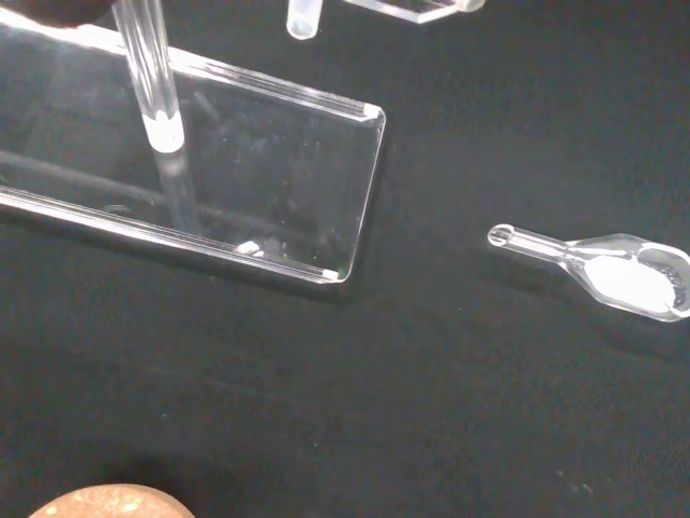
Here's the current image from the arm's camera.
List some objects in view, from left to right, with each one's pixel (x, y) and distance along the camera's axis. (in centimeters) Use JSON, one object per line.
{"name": "clear plastic tray", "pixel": [278, 174], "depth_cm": 32.1}
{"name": "glass weighing funnel", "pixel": [622, 271], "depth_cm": 32.5}

